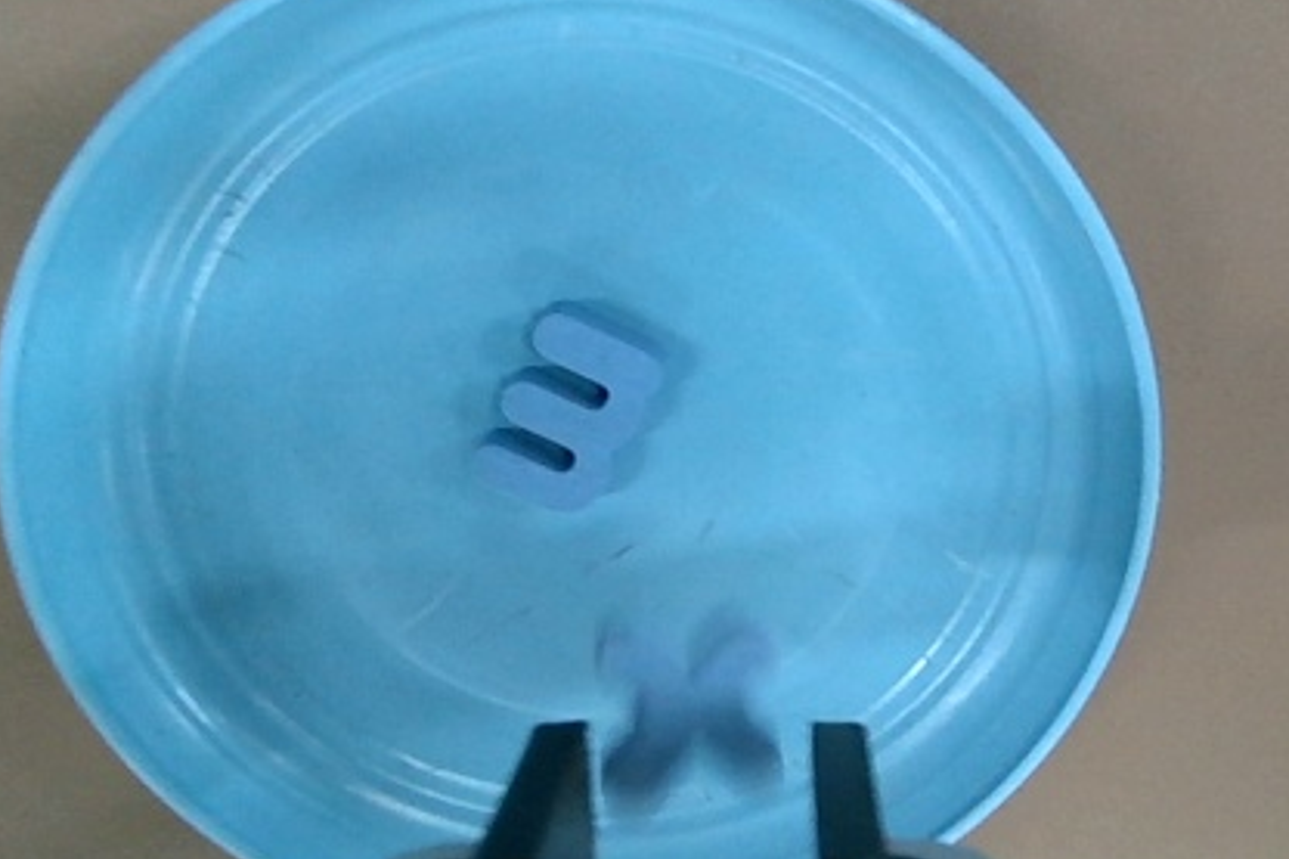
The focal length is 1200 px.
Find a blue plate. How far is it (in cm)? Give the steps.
Position in the image: (246, 165)
Endpoints: (8, 311), (1152, 548)
Apparent span = √((1152 − 8)² + (548 − 311)²) = 1168 px
Actual span ≈ 19.3 cm
Depth = focal length × actual span ÷ apparent span = 1200 × 19.3 ÷ 1168 = 19.8 cm
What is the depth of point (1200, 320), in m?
0.23
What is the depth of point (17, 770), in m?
0.24
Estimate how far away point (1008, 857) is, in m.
0.27
